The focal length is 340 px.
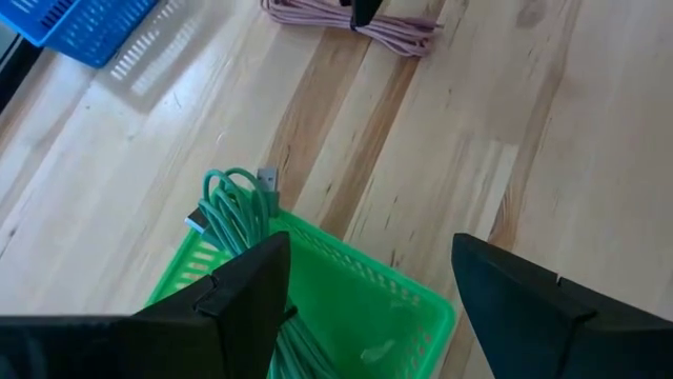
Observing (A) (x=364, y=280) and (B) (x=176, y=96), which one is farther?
(B) (x=176, y=96)

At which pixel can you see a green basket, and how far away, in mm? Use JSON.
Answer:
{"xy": [380, 315], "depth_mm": 214}

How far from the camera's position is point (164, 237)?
10.31 inches

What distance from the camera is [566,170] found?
0.719ft

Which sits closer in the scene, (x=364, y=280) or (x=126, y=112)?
(x=364, y=280)

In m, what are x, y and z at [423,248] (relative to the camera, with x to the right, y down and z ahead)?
(0.055, 0.037, 0.222)

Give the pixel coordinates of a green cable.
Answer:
(237,205)

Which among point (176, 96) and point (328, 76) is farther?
point (176, 96)

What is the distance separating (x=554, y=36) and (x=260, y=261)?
27.7 cm

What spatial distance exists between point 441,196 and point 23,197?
0.357m

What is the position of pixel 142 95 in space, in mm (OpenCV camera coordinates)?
(-180, -89, 309)

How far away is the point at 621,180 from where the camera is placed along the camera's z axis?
0.692ft

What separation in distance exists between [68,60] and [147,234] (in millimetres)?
222

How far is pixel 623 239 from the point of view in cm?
20.1

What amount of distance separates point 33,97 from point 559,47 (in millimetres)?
474

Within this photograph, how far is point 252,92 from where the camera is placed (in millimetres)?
286

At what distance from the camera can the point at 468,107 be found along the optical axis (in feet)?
0.803

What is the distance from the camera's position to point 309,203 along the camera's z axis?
0.810 ft

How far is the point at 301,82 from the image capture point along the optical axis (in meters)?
0.279
